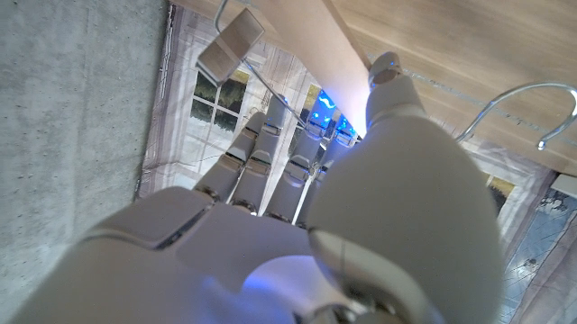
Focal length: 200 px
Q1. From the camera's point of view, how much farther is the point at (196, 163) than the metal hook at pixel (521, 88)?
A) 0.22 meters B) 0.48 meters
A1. B

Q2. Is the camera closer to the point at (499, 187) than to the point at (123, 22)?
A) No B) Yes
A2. A

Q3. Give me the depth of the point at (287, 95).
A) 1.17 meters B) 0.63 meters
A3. B

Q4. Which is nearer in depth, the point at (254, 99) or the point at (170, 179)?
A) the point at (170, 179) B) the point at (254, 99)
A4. B

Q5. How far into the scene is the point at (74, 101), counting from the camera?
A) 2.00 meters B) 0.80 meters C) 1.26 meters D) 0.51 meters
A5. D

